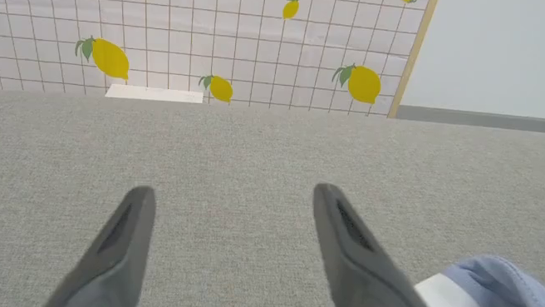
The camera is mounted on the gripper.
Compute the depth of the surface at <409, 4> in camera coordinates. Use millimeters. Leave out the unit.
898
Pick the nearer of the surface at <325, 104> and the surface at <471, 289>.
surface at <471, 289>
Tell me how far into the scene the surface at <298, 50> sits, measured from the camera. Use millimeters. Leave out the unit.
925
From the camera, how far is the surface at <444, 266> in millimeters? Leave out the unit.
281
